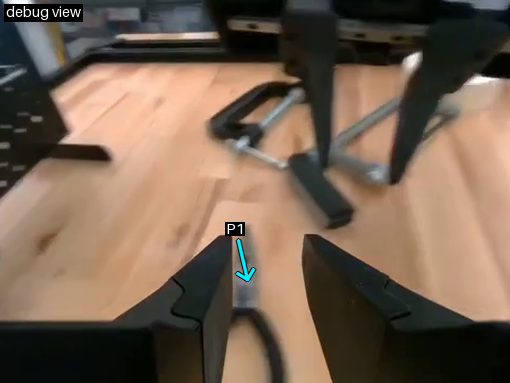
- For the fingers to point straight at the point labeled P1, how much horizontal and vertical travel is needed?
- 0.4 cm to the left and 8.7 cm down
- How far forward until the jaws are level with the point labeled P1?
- 11.8 cm
